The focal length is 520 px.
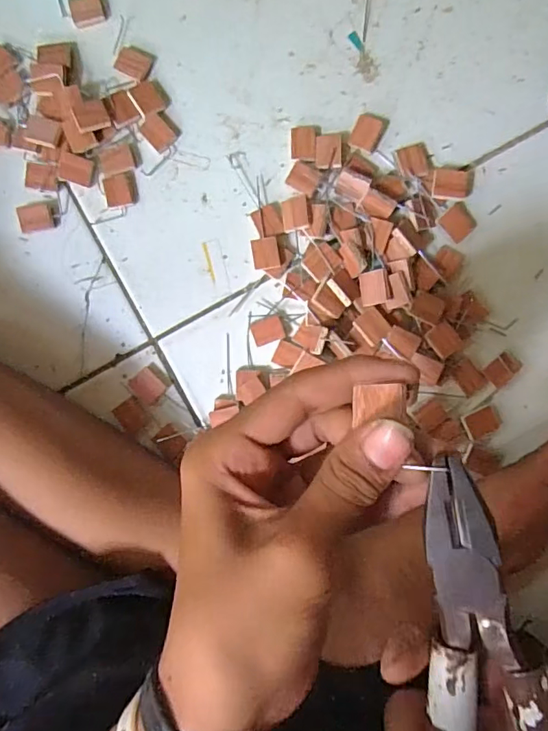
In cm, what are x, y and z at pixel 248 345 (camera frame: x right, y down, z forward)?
(-2.0, -1.6, 39.1)

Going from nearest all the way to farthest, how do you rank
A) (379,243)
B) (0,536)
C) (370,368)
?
(370,368), (0,536), (379,243)

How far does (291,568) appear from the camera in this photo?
169 mm

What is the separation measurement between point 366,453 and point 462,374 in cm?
23.3

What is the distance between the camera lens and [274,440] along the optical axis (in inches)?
7.94

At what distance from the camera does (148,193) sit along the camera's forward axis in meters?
0.39

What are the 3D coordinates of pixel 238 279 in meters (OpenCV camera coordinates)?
(-0.027, -0.065, 0.392)

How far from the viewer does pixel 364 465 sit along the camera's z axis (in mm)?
182

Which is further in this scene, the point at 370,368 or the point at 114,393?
the point at 114,393

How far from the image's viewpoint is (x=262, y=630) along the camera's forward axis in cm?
16.7

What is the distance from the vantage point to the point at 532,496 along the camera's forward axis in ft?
1.10

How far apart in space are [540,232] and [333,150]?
0.17m

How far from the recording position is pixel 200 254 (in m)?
0.39

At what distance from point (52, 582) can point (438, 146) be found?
15.77 inches

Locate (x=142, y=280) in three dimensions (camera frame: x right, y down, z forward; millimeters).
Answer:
(-100, -65, 394)

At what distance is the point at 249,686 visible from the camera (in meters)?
0.17

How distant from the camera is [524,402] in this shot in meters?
0.39

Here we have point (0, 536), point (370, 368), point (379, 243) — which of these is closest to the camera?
point (370, 368)

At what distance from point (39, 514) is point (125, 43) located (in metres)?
0.34

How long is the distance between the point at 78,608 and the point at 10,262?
253 mm

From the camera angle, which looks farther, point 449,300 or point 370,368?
point 449,300

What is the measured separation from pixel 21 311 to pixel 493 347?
0.36 metres
